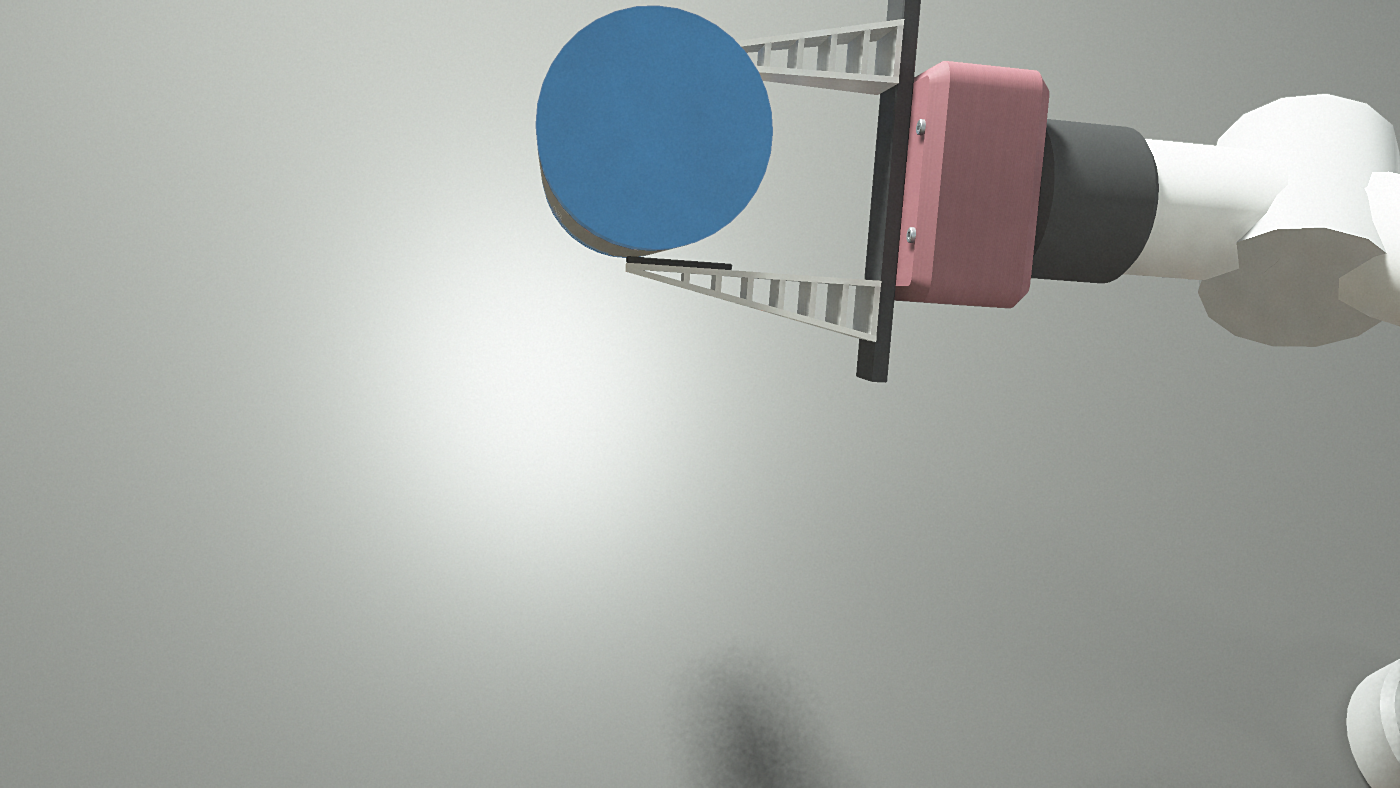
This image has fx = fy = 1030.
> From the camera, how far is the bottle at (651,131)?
25.7cm
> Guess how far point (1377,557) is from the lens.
53.7cm
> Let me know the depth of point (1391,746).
45.4cm
